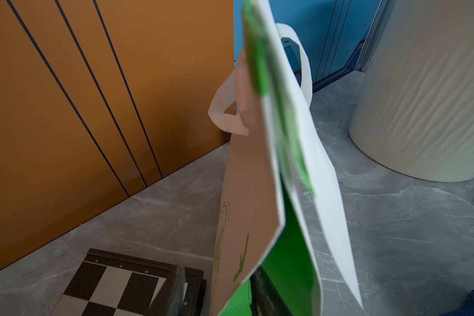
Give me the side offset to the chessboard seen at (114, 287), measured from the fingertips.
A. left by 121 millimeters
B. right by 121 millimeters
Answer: A
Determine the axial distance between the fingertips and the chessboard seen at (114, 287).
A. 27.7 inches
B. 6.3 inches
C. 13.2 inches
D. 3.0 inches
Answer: D
